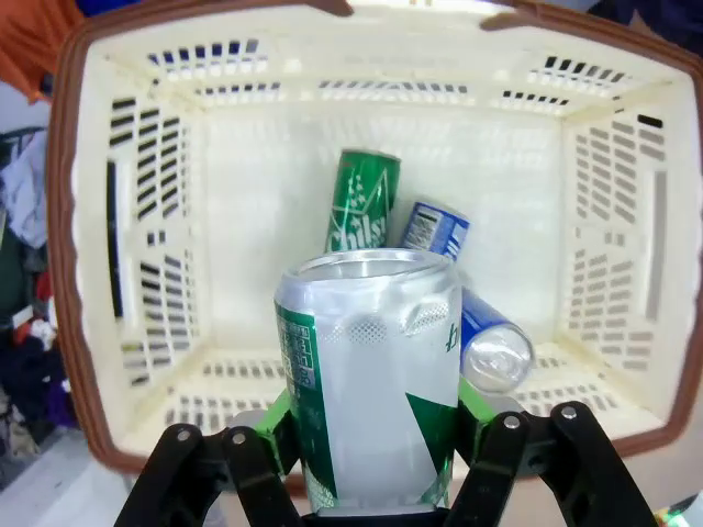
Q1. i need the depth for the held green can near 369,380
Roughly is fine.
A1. Roughly 10 centimetres from the viewpoint.

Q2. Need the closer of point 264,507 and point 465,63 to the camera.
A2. Closer: point 264,507

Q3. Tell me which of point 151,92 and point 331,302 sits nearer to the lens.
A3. Looks like point 331,302.

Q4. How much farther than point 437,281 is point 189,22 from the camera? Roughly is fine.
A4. 7 centimetres.

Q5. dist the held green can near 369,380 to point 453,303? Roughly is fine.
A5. About 3 centimetres.

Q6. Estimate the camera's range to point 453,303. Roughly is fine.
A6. The camera is 10 centimetres from point 453,303.

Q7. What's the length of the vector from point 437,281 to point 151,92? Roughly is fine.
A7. My estimate is 26 centimetres.

